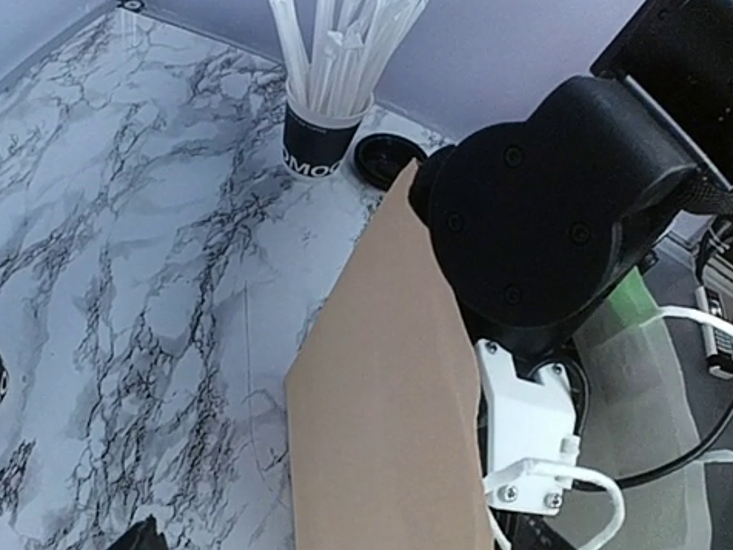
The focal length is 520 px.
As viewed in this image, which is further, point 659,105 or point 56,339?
point 56,339

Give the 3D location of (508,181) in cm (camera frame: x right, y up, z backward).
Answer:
(3.9, 2.6, -13.9)

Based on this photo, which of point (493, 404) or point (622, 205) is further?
point (493, 404)

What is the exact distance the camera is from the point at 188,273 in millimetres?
467

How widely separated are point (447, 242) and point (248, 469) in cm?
31.1

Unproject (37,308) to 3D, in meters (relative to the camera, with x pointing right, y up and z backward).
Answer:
(-0.294, -0.030, -0.401)

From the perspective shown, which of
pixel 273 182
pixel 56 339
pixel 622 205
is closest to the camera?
pixel 622 205

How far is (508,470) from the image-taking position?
188mm

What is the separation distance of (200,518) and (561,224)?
0.35 metres

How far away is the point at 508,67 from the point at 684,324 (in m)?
0.43

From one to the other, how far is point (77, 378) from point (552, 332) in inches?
14.52

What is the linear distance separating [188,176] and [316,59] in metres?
0.18

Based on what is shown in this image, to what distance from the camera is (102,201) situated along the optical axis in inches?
18.83

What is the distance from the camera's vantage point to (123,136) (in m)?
0.53

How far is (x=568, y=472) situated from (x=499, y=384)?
49mm

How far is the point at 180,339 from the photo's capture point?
0.43 m

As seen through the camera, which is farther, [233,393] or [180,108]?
[180,108]

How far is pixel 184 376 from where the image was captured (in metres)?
0.41

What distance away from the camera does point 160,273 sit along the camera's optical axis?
0.46 metres

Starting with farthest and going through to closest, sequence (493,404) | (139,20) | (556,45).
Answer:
(139,20)
(556,45)
(493,404)

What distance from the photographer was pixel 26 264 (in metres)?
0.42

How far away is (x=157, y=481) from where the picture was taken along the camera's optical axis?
14.28 inches

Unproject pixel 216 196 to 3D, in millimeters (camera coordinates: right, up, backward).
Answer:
(-156, 82, -521)
